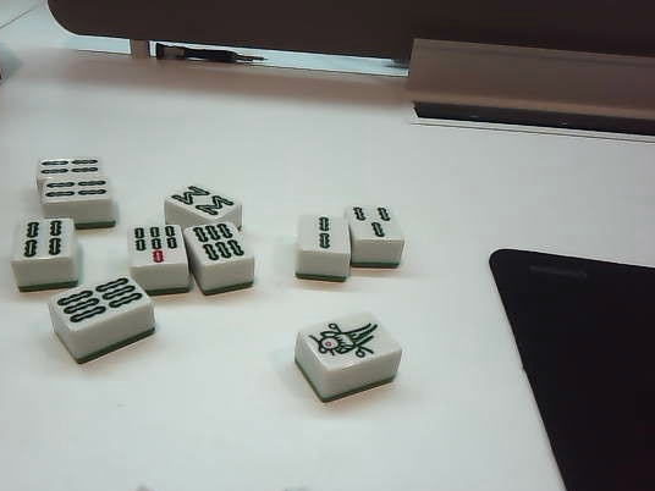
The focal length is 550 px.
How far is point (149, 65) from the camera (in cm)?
66.5
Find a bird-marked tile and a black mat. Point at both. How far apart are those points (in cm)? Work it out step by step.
Bird-marked tile: pixel (350, 353), depth ≈ 26.4 cm
Black mat: pixel (593, 404), depth ≈ 27.3 cm
Offset across the image ≈ 12.3 cm
Depth offset = 27.3 - 26.4 = 0.9 cm
Total distance = sqrt(offset across the image^2 + depth offset^2) = sqrt(12.3^2 + 0.9^2) = 12.3 cm
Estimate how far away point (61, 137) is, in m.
0.487
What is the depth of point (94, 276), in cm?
33.4
